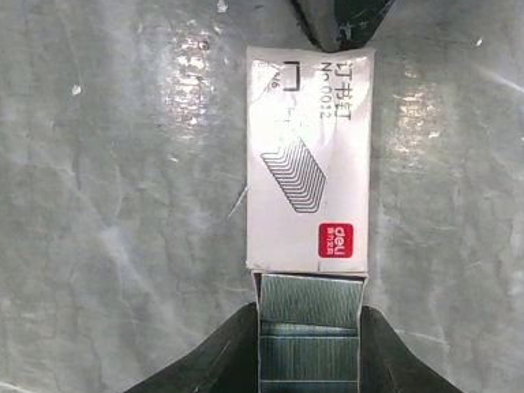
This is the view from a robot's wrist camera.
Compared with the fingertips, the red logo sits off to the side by 0.3 inches to the right.
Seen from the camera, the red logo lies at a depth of 5.3 inches.
